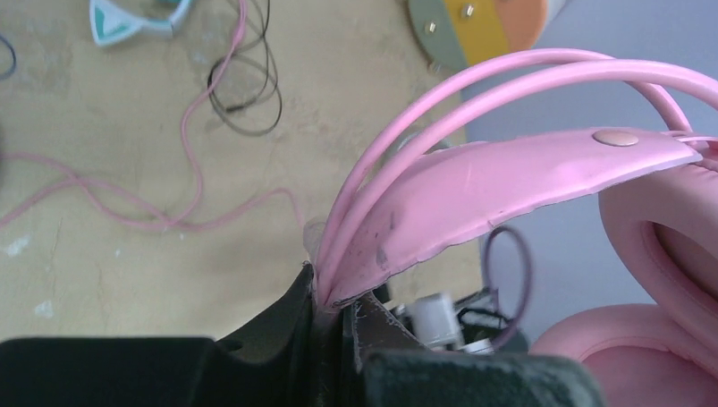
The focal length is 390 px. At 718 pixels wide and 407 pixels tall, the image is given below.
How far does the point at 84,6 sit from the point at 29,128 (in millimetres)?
152

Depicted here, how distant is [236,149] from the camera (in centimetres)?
53.3

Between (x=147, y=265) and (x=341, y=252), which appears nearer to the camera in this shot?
(x=341, y=252)

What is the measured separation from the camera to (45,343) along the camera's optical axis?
0.03 m

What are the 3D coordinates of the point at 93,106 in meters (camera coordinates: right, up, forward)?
(-0.300, 0.109, 0.430)

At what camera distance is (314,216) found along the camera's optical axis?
1.989 ft

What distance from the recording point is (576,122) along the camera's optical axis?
73.7 cm

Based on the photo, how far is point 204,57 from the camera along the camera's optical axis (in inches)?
20.11

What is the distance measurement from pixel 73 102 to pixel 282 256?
0.31 metres

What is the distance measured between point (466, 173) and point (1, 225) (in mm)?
473

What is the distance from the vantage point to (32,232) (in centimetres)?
39.1

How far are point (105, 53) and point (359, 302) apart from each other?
491mm

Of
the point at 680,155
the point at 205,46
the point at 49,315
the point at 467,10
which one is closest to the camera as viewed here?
the point at 680,155

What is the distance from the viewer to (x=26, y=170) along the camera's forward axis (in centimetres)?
39.0

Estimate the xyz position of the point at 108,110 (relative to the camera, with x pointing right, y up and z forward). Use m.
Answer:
(-0.289, 0.107, 0.439)

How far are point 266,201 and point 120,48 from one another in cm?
25.7

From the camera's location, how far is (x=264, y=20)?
1.863 ft

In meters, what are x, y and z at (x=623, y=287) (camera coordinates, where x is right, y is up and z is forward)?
(0.483, -0.153, 0.694)

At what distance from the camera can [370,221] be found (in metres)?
0.11

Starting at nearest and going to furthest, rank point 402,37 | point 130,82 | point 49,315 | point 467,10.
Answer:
point 49,315, point 130,82, point 467,10, point 402,37

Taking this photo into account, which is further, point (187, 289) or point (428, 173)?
point (187, 289)

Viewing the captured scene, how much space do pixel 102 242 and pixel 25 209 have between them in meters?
0.08

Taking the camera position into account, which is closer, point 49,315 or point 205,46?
point 49,315
